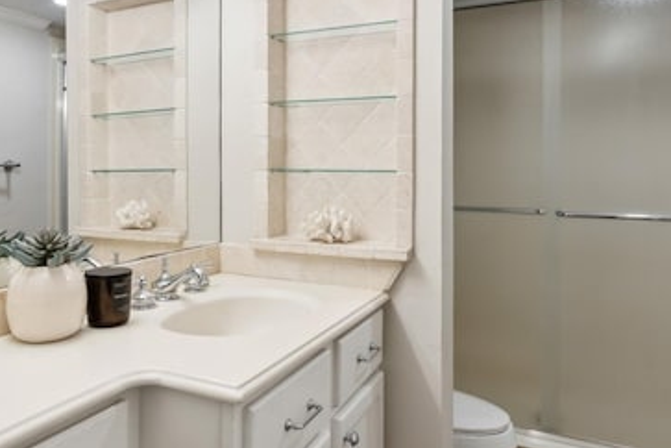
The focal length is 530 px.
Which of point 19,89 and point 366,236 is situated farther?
point 366,236

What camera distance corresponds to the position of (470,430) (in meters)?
2.01

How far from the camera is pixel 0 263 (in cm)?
116

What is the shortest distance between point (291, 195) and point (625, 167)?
1.66m

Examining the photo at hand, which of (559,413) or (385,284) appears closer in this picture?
(385,284)

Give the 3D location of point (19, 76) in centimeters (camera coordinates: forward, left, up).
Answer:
(121, 77, 36)

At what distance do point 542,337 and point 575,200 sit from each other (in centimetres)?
68

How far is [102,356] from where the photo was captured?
1.04m

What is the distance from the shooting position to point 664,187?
253cm

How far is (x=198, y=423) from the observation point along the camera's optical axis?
0.94 meters

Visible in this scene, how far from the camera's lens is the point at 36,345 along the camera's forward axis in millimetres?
1095

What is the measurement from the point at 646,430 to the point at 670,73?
1.59 metres

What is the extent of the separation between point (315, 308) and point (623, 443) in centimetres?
189

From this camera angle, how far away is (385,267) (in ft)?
5.38

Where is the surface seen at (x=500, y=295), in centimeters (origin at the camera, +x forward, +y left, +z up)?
(280, -81, -34)

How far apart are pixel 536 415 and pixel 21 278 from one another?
242 centimetres

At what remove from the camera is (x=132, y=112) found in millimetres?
1569

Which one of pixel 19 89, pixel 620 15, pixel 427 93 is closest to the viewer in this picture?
pixel 19 89

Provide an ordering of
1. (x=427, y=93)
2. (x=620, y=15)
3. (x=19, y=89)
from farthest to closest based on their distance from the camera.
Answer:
(x=620, y=15) → (x=427, y=93) → (x=19, y=89)

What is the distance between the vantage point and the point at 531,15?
261 centimetres

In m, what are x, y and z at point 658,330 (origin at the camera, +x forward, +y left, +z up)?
(2.57, -1.42, -0.46)

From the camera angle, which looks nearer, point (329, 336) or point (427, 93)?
point (329, 336)

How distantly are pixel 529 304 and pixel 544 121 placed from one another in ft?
2.93
